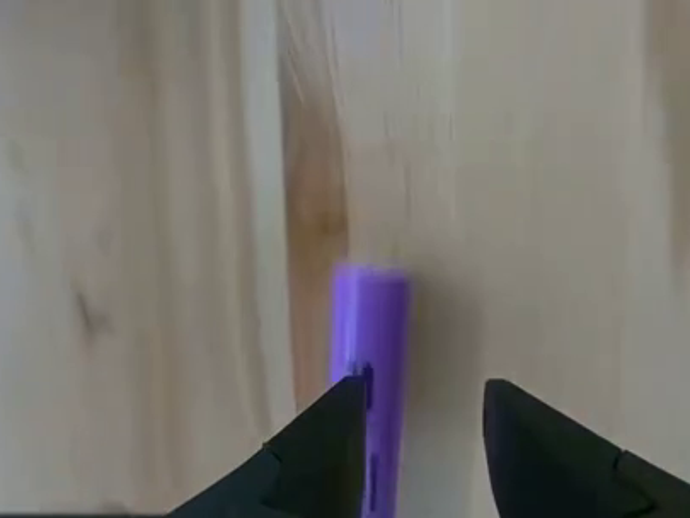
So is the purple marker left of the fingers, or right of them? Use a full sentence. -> In the photo, the purple marker is found to the left of the gripper.
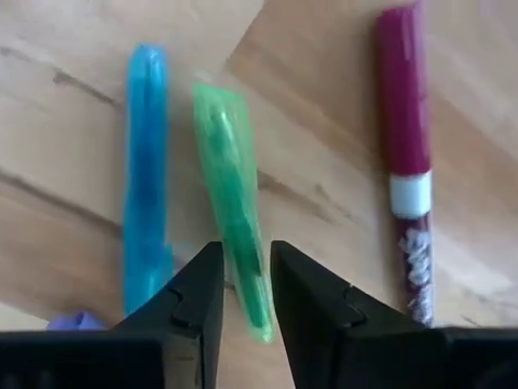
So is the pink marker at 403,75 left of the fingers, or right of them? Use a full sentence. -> In the photo, the pink marker at 403,75 is found to the right of the gripper.
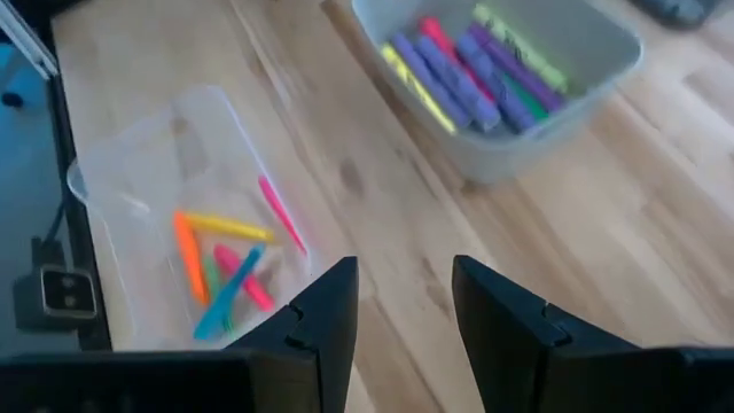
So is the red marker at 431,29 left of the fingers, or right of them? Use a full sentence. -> In the photo, the red marker at 431,29 is found to the right of the gripper.
